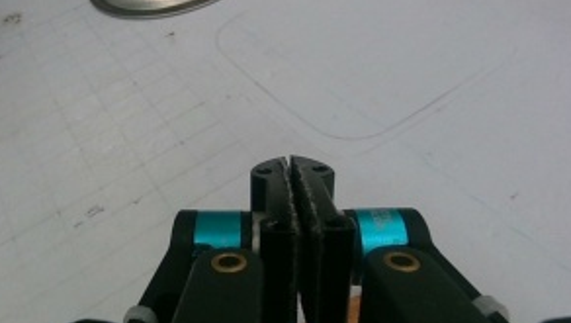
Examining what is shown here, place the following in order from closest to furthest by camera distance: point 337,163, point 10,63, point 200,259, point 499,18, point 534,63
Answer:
point 200,259
point 337,163
point 534,63
point 499,18
point 10,63

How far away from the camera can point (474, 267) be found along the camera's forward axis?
16.4 centimetres

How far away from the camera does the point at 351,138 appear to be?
21.2 centimetres

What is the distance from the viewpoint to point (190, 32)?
0.949 feet

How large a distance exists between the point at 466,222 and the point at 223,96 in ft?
0.46

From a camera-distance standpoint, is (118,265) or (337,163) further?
(337,163)

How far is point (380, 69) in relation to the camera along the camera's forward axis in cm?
24.3

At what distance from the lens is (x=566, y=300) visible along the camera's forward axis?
154 mm

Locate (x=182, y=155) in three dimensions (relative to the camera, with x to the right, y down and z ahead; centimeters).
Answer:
(-5.3, -0.3, 21.4)

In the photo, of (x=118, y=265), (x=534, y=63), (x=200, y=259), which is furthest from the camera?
(x=534, y=63)

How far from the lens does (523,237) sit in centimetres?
17.0

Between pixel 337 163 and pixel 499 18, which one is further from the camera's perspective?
pixel 499 18

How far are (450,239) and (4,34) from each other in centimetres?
34.9

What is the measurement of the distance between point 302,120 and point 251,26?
0.10m

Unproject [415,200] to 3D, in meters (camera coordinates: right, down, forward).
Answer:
(0.054, 0.017, 0.185)

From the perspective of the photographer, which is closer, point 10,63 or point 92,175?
point 92,175

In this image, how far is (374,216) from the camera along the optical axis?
8.1cm

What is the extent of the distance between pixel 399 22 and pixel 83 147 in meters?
0.20

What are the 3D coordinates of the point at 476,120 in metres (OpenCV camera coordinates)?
(0.090, -0.019, 0.212)

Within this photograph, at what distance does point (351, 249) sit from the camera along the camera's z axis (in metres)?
0.07

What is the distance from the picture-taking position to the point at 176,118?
233mm

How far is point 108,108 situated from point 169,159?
0.06 meters
